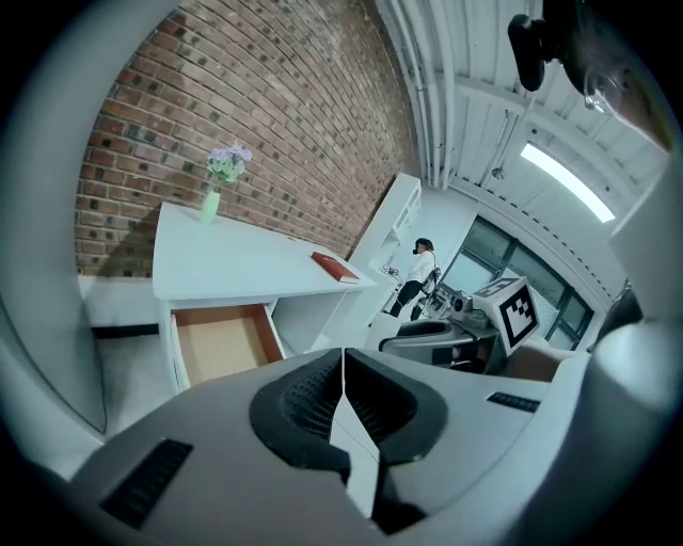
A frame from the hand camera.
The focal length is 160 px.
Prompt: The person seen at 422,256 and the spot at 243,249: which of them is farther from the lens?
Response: The farther one is the person seen at 422,256.

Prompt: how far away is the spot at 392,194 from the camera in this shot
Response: The camera is 186.6 centimetres from the spot at 392,194.

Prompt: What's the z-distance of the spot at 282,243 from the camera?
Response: I'd say 90.7 centimetres.

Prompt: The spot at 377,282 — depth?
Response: Somewhere near 193.0 centimetres.

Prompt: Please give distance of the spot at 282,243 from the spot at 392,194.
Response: 158.4 centimetres

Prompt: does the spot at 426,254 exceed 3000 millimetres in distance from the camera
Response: no

